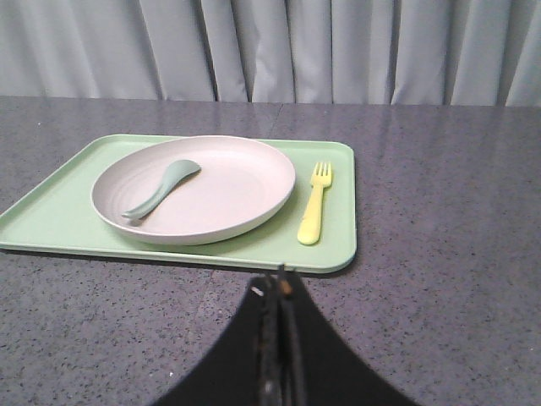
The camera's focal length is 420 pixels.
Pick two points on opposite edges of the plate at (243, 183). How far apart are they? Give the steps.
Physical size: about 22.0 cm
Opposite edges: (95, 210), (294, 171)
Apparent size = sqrt((294 - 95)^2 + (210 - 171)^2) = 203 px
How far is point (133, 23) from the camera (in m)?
0.753
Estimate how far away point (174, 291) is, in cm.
36.5
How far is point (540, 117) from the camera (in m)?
0.669
